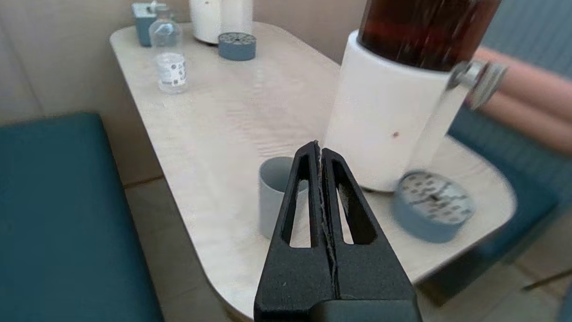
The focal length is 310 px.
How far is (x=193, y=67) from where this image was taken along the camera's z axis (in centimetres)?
98.1

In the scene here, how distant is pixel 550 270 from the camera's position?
4.541 feet

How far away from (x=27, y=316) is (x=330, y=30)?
159.6 centimetres

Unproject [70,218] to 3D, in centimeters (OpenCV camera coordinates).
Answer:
(-59.4, 15.8, 85.5)

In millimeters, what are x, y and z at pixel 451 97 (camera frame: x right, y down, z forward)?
(260, -99, 482)

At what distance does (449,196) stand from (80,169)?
3.503 ft

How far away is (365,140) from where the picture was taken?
53.7 cm

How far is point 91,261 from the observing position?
29.83 inches

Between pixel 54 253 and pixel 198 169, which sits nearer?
pixel 198 169

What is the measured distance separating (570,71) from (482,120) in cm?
34.2

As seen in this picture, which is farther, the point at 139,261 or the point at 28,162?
the point at 28,162

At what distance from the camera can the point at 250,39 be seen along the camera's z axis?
106.3cm

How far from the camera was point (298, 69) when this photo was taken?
1.06 meters

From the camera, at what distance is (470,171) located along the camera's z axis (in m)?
0.71

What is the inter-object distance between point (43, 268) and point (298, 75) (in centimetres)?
86.9

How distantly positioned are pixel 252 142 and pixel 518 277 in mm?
1584

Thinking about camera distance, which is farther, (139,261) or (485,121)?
(485,121)

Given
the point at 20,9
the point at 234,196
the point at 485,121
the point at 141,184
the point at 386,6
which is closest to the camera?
the point at 386,6

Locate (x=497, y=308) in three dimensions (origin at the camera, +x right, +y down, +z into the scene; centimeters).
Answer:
(94.6, 66.2, 135.3)

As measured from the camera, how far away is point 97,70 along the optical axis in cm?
121.0

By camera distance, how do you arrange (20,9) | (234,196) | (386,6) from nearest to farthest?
(386,6), (234,196), (20,9)

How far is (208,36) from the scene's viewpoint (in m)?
1.10

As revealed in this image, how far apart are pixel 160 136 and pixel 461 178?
670 millimetres
